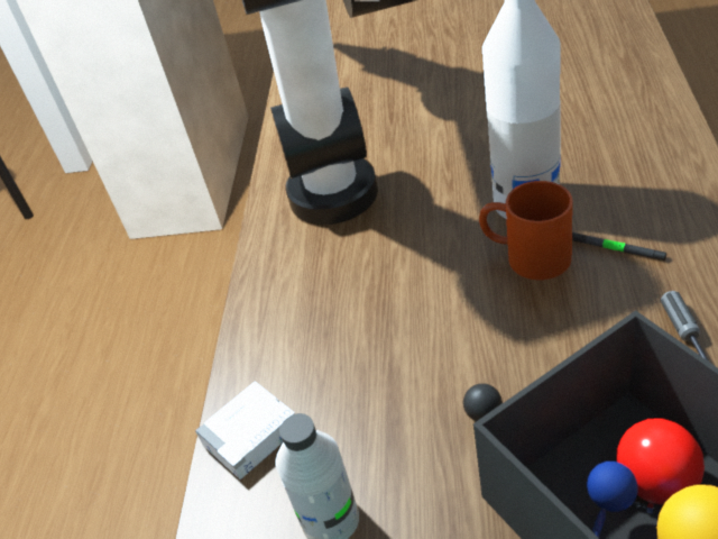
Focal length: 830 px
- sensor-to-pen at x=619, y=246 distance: 1001 millimetres
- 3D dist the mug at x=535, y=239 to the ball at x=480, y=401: 221 millimetres
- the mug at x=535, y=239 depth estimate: 952 millimetres
